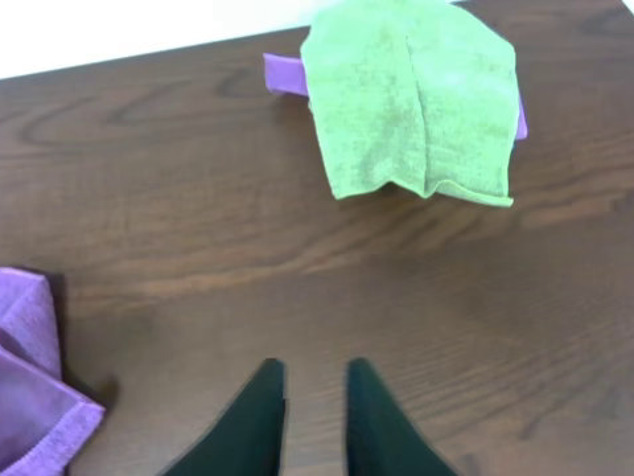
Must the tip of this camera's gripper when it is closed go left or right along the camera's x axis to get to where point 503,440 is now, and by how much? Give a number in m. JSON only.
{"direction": "right", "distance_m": 0.152}

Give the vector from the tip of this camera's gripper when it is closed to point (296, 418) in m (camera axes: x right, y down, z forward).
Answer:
(-0.016, 0.117, 0.265)

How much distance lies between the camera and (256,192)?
46.2 cm

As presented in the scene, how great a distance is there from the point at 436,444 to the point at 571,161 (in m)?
0.331

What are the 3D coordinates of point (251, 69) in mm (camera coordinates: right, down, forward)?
(-84, -216, 546)

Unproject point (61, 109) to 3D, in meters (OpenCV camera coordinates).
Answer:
(-0.319, -0.161, 0.527)

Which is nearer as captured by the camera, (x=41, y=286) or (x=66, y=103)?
(x=41, y=286)

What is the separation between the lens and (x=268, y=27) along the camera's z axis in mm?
581

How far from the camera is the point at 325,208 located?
0.450m

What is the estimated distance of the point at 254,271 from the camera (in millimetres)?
421

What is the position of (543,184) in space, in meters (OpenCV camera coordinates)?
(0.240, -0.057, 0.454)

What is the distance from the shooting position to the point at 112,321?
402 millimetres

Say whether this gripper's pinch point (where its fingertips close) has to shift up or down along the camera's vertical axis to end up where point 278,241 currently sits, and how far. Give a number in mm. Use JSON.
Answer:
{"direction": "up", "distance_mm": 31}

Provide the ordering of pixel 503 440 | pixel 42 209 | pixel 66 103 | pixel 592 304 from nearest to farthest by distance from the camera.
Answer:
pixel 503 440
pixel 592 304
pixel 42 209
pixel 66 103

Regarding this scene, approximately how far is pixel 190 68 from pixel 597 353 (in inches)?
21.64

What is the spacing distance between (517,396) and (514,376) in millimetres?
16

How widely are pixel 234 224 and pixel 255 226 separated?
0.89 inches

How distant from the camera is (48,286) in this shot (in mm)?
416

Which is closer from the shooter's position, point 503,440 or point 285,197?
point 503,440

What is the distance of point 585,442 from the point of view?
344 millimetres

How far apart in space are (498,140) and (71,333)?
0.467 metres

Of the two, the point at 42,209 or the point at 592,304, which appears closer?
the point at 592,304

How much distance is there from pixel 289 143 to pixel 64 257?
26.7 cm

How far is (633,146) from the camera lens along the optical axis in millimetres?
473

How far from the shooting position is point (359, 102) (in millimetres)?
447

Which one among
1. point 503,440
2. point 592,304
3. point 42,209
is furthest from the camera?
point 42,209

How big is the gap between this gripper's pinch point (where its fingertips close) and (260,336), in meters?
0.306
